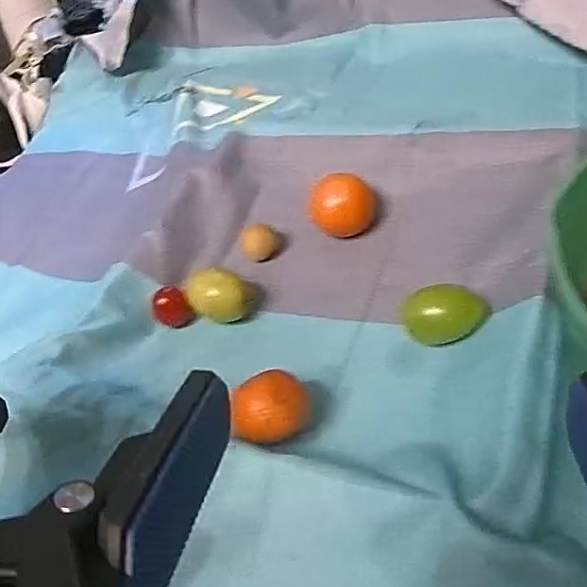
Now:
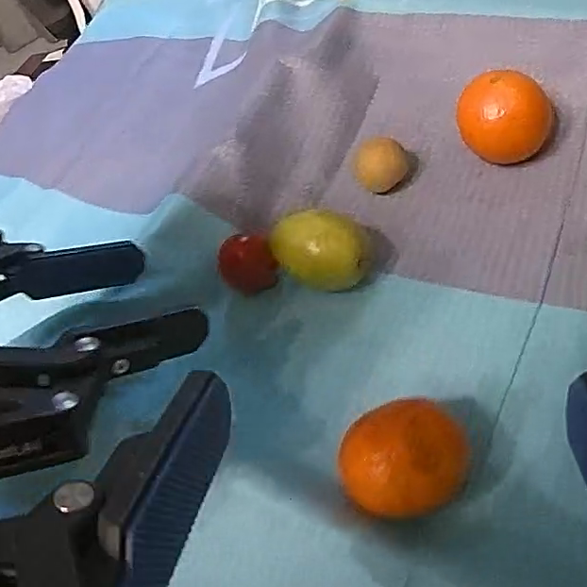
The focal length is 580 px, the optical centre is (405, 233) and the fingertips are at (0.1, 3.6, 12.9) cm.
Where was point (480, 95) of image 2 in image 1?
[324, 192]
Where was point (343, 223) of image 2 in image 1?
[233, 277]
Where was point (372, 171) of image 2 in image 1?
[253, 247]
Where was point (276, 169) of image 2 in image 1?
[189, 247]
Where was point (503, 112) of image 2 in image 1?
[339, 203]
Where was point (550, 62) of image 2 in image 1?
[376, 165]
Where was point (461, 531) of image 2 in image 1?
[305, 456]
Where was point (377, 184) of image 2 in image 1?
[257, 255]
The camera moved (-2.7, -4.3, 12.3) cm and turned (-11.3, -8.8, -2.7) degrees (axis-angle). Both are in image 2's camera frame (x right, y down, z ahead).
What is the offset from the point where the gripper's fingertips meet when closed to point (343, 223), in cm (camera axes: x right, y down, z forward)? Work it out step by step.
Match in image 1: (233, 277)
Lens distortion: small
Corrected for the turn = (233, 277) rotated by (11.3, 8.8, 2.7) degrees = (327, 157)
Shift in y = 157 - 223 = -66 px
Pixels from centre = 157 - 233 = -76 px
Depth = (focal length * move down - pixels from centre * move ahead) / shift = (580 * (-4.3) - (-76) * 12.3) / (-66) = (-2494 - (-934.8)) / (-66) = -1559.2 / (-66) = 23.6 cm
Right of the camera = (x - centre x) * depth / focal length = (343 - 405) * 23.6 / 580 = -2.5 cm
Down from the camera = (y - centre y) * depth / focal length = (223 - 233) * 23.6 / 580 = -0.4 cm
From the fingertips = (right, down, depth) - fingertips = (-2.5, -0.4, 23.6) - (0.1, 3.6, 12.9) = (-2.6, -4.0, 10.7) cm
Between the fingers? no
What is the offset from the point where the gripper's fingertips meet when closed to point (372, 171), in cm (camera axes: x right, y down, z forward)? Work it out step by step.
Match in image 1: (253, 247)
Lens distortion: small
Corrected for the turn = (253, 247) rotated by (11.3, 8.8, 2.7) degrees = (346, 128)
Shift in y = 128 - 171 = -43 px
Pixels from centre = 128 - 233 = -105 px
Depth = (focal length * move down - pixels from centre * move ahead) / shift = (580 * (-4.3) - (-105) * 12.3) / (-43) = (-2494 - (-1291.5)) / (-43) = -1202.5 / (-43) = 28.0 cm
Right of the camera = (x - centre x) * depth / focal length = (372 - 405) * 28.0 / 580 = -1.6 cm
Down from the camera = (y - centre y) * depth / focal length = (171 - 233) * 28.0 / 580 = -3.0 cm
From the fingertips = (right, down, depth) - fingertips = (-1.6, -3.0, 28.0) - (0.1, 3.6, 12.9) = (-1.7, -6.6, 15.1) cm
Between the fingers? no
